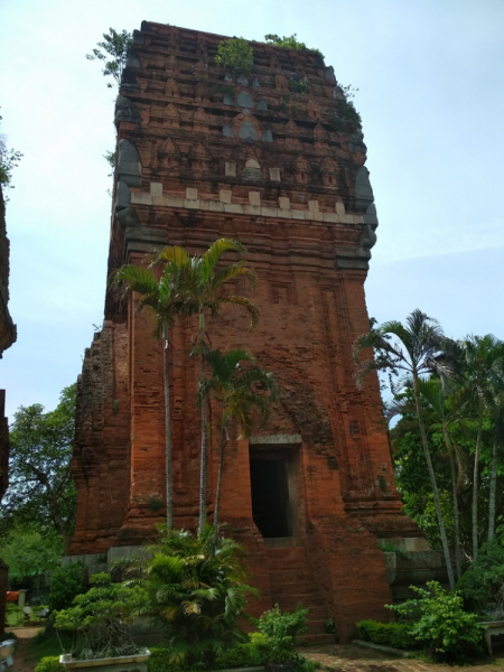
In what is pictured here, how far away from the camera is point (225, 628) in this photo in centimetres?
819

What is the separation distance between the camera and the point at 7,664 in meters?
4.32

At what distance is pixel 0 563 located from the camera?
39.7 ft

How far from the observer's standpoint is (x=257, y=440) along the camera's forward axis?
1259 cm

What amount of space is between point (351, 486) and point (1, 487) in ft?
23.7

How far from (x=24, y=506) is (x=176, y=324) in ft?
52.7

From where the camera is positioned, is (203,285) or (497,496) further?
(497,496)

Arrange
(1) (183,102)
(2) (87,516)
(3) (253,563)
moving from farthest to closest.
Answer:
(1) (183,102), (2) (87,516), (3) (253,563)

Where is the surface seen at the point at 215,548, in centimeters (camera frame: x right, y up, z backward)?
(-54, -316, -919)

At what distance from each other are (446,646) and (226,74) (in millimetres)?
15274

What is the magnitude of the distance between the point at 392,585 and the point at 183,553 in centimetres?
501

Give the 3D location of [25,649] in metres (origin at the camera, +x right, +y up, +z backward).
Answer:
(-4.35, -6.01, -11.83)

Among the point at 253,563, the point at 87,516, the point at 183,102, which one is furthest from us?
the point at 183,102

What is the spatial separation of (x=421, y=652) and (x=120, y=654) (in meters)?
4.62

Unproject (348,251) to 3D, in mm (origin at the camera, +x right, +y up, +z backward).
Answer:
(2461, 2148, -15664)

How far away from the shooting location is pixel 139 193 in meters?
14.6

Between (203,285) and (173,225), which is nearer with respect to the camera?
(203,285)

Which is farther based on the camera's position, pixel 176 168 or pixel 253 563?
pixel 176 168

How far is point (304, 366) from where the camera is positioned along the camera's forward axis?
13.9 meters

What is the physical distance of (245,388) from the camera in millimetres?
10844

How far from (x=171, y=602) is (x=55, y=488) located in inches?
759

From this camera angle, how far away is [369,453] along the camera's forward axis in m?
13.7

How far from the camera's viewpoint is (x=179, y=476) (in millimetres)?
12555
